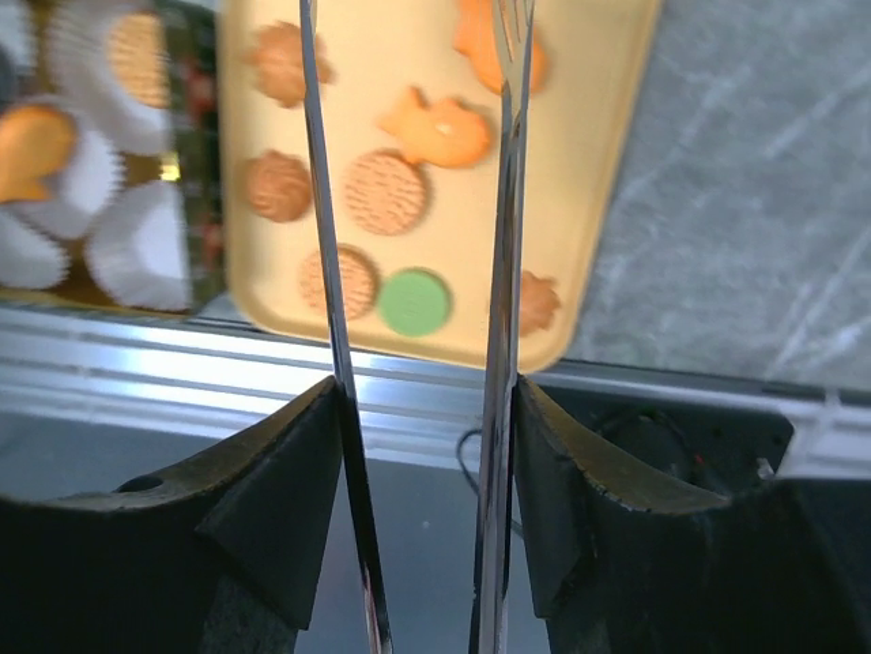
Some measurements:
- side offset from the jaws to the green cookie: Left: 1.5 centimetres
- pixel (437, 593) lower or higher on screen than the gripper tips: Lower
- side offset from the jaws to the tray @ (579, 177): Right: 8.0 centimetres
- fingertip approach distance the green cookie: 14.6 centimetres
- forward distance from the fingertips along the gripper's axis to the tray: 17.8 centimetres
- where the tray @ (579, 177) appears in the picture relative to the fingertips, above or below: Above
